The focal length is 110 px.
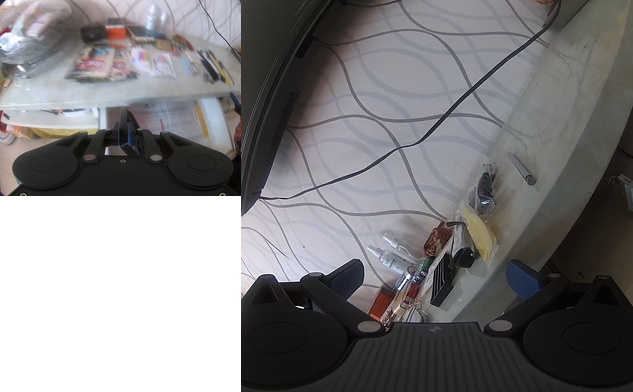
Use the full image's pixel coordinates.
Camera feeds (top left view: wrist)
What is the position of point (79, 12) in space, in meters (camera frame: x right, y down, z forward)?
(-0.182, -0.363, 0.352)

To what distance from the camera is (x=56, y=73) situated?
0.879ft

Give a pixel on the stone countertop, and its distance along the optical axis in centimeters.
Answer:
(105,93), 24.5 centimeters

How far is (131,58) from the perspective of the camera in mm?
307

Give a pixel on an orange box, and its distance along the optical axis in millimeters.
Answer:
(116,32), 353 millimeters

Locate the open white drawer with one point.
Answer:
[211,108]

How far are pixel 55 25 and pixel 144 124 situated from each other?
1.341ft

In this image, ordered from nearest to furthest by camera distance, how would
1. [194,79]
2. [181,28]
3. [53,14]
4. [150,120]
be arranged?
[53,14] → [194,79] → [150,120] → [181,28]

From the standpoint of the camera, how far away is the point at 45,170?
4.1 cm

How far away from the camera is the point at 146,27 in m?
0.414

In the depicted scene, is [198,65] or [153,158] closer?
[153,158]

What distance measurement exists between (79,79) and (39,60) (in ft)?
0.501

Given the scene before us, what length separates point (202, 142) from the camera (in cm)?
31.3

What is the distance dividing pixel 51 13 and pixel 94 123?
1.192ft

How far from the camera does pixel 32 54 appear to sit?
0.232m

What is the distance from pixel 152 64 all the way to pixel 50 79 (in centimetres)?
28.2

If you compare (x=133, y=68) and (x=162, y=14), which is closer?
(x=133, y=68)

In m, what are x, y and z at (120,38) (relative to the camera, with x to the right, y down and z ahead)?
(-0.009, -0.217, 0.377)

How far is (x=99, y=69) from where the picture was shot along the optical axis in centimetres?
26.1

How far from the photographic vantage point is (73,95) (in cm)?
23.8
